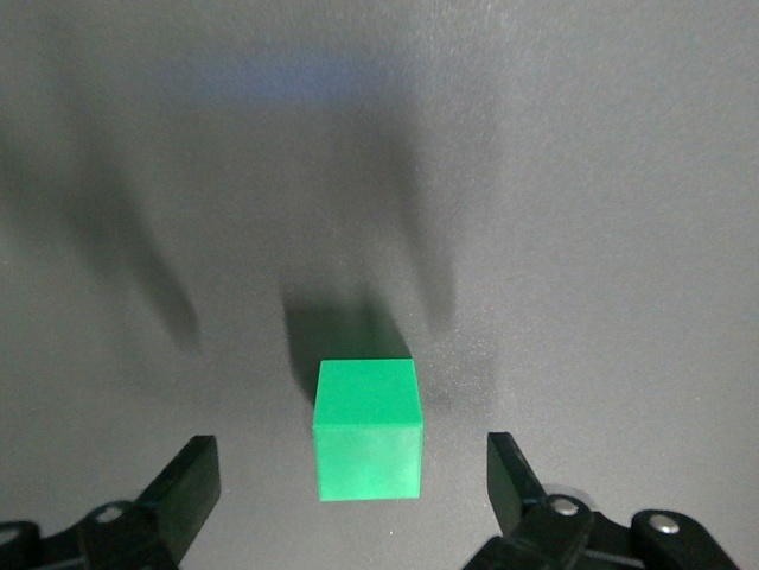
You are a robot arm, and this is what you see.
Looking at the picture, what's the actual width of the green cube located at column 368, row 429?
Around 3.4 centimeters
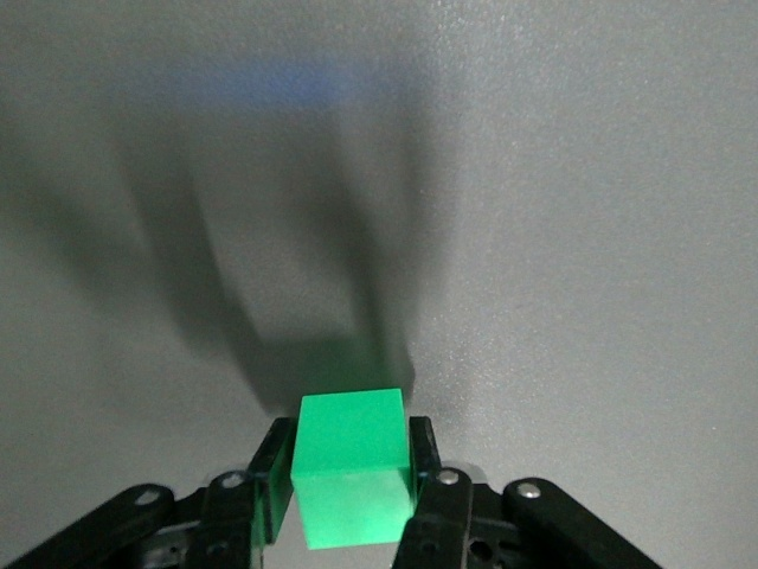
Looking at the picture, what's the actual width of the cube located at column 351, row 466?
Around 3.5 centimeters
